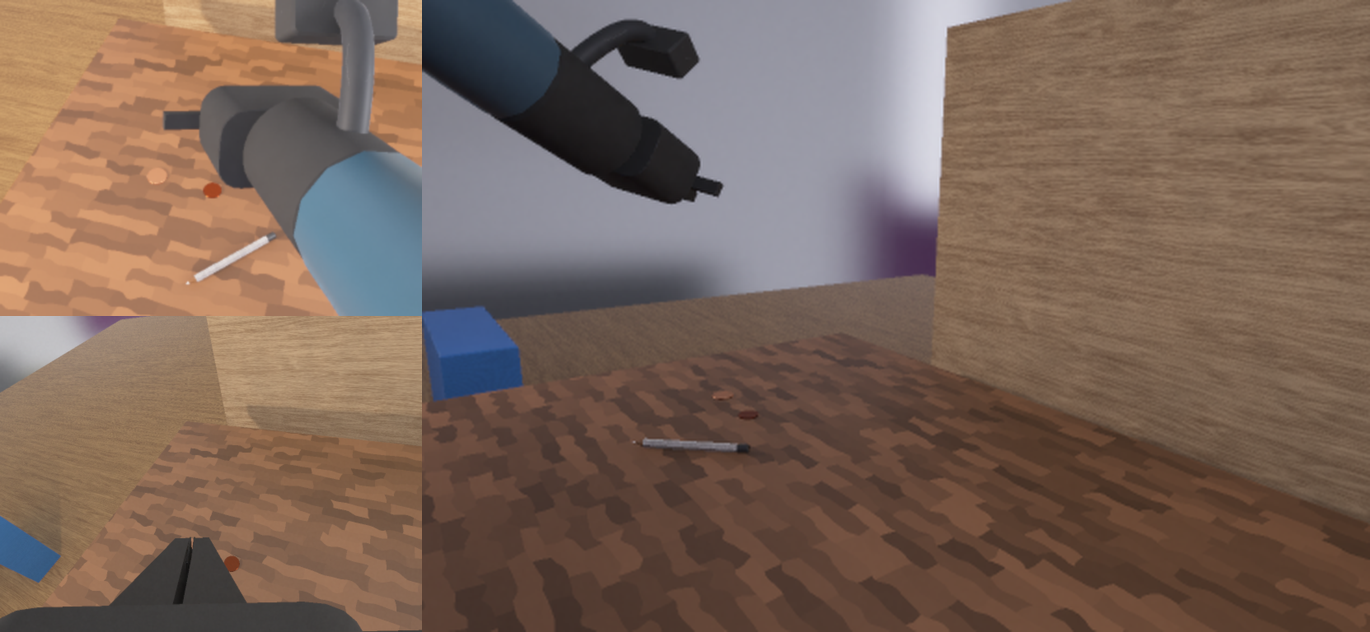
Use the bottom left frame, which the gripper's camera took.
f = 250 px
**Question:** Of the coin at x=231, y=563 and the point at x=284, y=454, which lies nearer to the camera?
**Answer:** The coin at x=231, y=563 is nearer the lens.

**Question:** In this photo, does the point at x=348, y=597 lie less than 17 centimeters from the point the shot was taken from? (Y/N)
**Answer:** N

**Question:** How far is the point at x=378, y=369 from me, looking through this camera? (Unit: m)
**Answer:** It's about 0.543 meters away.

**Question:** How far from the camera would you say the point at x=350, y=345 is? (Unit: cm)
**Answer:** 53.4 centimeters.

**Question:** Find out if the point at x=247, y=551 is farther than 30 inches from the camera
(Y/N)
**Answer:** N

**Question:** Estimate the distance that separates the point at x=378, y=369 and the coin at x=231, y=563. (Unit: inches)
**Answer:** roughly 21.1 inches

